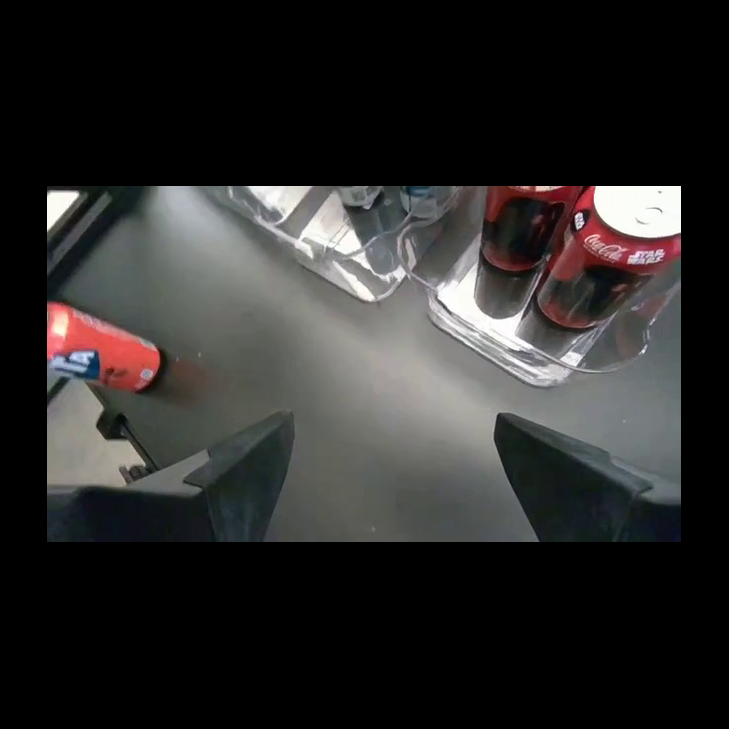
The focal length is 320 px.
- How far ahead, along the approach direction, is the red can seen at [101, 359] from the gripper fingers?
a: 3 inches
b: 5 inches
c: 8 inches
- c
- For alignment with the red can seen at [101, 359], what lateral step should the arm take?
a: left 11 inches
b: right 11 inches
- a
